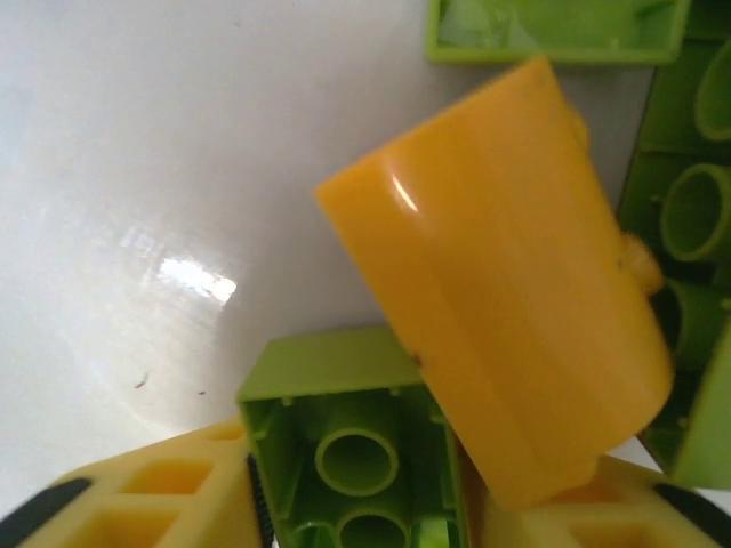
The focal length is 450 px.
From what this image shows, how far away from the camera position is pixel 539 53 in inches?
2.48

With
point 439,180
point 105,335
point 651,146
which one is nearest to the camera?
point 439,180

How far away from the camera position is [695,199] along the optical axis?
0.062m

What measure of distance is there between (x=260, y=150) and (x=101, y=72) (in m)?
0.030

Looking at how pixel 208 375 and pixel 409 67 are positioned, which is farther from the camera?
pixel 208 375

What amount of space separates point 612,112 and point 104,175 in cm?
8.8

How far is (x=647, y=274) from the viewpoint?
55mm

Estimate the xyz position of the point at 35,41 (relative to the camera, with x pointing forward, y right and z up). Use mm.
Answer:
(74, -55, 39)

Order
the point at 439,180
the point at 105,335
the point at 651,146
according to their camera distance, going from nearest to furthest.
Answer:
the point at 439,180, the point at 651,146, the point at 105,335

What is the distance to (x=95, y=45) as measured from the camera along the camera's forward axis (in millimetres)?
74

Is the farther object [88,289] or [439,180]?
[88,289]

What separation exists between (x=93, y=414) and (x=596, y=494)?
9.9cm

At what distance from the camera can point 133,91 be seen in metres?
0.076

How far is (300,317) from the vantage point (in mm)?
86

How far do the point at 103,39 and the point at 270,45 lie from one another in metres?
0.028

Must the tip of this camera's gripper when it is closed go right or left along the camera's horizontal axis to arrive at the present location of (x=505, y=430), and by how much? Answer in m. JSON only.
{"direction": "right", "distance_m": 0.016}

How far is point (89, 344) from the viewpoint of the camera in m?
0.092

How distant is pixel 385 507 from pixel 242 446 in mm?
26

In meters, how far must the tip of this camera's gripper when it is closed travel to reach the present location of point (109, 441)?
0.059

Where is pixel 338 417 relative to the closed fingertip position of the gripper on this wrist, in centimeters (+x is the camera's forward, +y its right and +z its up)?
(-2.2, -0.5, 1.1)

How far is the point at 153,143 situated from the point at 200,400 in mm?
52

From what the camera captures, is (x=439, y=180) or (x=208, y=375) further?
(x=208, y=375)

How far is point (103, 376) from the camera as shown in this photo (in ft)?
0.309

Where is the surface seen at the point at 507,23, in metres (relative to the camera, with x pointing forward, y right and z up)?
(0.067, 0.022, 0.038)

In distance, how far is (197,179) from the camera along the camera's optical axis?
7.9 cm

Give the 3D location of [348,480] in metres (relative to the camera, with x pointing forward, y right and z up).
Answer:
(0.073, -0.002, -0.034)
